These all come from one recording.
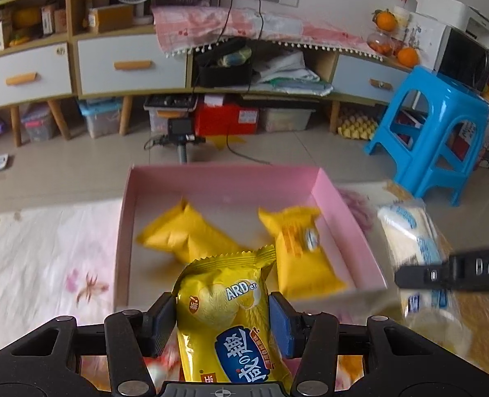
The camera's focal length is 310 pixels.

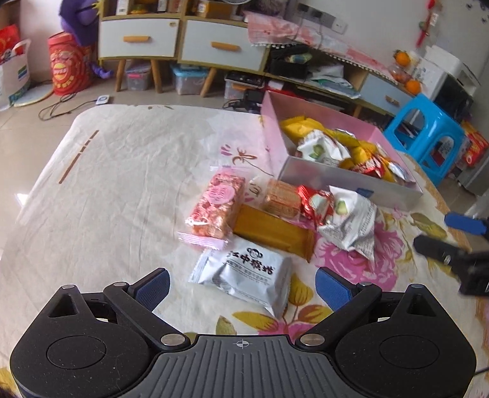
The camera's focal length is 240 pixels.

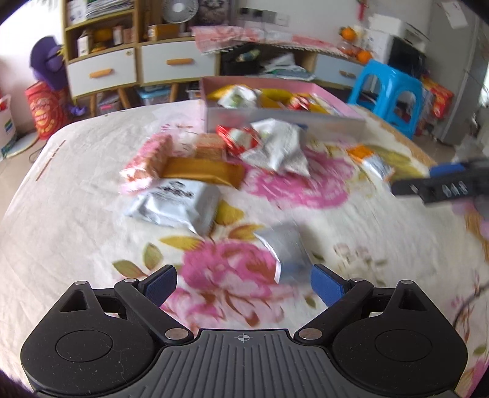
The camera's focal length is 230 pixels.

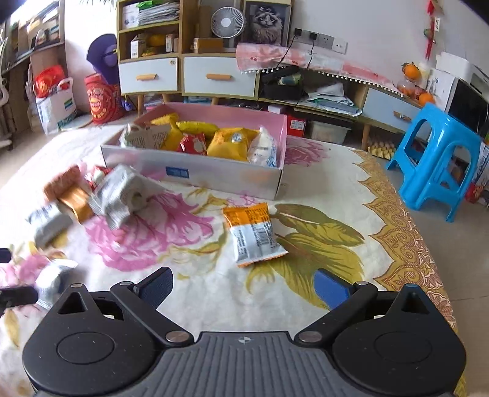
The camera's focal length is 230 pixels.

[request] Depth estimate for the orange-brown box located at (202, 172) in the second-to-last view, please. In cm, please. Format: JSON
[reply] {"answer_cm": 23.7}
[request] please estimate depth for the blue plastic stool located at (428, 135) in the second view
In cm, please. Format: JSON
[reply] {"answer_cm": 87.5}
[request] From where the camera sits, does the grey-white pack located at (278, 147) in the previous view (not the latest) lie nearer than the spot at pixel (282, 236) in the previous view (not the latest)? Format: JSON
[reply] {"answer": false}
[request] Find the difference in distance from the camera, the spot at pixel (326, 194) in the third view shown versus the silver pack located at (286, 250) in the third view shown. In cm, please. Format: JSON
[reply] {"answer_cm": 6.9}
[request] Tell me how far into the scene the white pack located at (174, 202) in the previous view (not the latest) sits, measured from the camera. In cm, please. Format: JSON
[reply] {"answer_cm": 19.6}
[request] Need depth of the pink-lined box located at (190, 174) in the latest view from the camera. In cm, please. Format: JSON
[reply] {"answer_cm": 26.9}
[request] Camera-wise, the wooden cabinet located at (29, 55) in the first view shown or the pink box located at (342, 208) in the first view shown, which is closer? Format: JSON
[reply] {"answer": "pink box"}
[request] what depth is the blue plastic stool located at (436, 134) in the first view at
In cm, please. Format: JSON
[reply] {"answer_cm": 89.5}
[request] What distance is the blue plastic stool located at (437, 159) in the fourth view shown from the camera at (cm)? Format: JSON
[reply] {"answer_cm": 67.1}
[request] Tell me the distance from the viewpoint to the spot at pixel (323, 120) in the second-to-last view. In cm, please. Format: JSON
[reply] {"answer_cm": 29.8}
